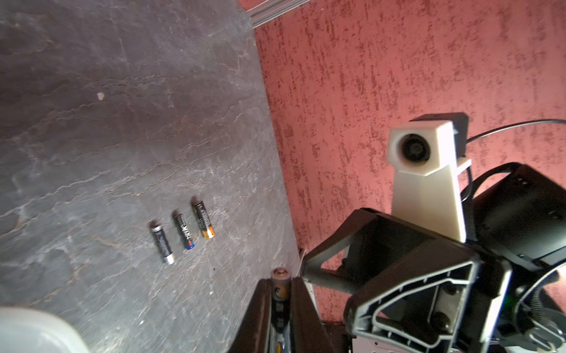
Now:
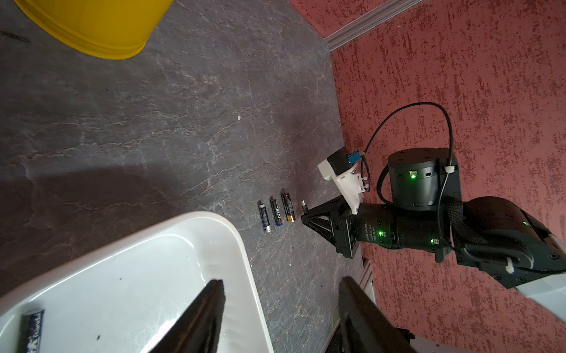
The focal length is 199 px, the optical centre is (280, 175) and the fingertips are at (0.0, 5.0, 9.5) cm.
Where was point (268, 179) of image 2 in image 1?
[169, 186]
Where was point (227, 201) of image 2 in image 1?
[79, 236]
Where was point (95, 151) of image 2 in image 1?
out of view
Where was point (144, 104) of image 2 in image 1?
out of view
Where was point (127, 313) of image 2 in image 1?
out of view
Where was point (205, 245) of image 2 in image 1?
out of view
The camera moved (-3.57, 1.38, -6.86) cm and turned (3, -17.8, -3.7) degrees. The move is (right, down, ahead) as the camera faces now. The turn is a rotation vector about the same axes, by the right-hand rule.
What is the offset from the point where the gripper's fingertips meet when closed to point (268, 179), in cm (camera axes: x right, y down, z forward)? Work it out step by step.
In image 1: (169, 186)
Lens distortion: small
Without the rotation = (169, 186) rotated by (-3, 17.8, 3.7) degrees = (239, 190)
Disparity in x = 239 − 268 = -29 px
Pixels from centre = 239 − 280 = -41 px
Depth = (focal length × move right − pixels from centre × move ahead) ÷ disparity = (199 × (-3.57) − (-41) × (-6.86)) ÷ (-29) = (-710.43 − 281.26) ÷ (-29) = -991.69 ÷ (-29) = 34.2 cm
Right of the camera = (x − centre x) × depth ÷ focal length = (268 − 280) × 34.2 ÷ 199 = -2.1 cm
Down from the camera = (y − centre y) × depth ÷ focal length = (179 − 175) × 34.2 ÷ 199 = 0.7 cm
From the fingertips = (right, down, depth) − fingertips = (-2.1, 0.7, 34.2) − (0.0, 5.0, 9.5) = (-2.1, -4.3, 24.7) cm
Between the fingers? no
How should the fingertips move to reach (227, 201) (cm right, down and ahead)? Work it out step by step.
In image 1: (79, 236)
Lens distortion: small
Without the rotation = (79, 236) rotated by (-3, 17.8, 3.7) degrees = (172, 225)
Disparity in x = 172 − 227 = -55 px
Pixels from centre = 172 − 280 = -108 px
Depth = (focal length × move right − pixels from centre × move ahead) ÷ disparity = (199 × (-3.57) − (-108) × (-6.86)) ÷ (-55) = (-710.43 − 740.88) ÷ (-55) = -1451.31 ÷ (-55) = 26.4 cm
Right of the camera ≈ -7.1 cm
Down from the camera ≈ 3.2 cm
From the fingertips = (right, down, depth) − fingertips = (-7.1, 3.2, 26.4) − (0.0, 5.0, 9.5) = (-7.1, -1.8, 16.9) cm
Between the fingers? no
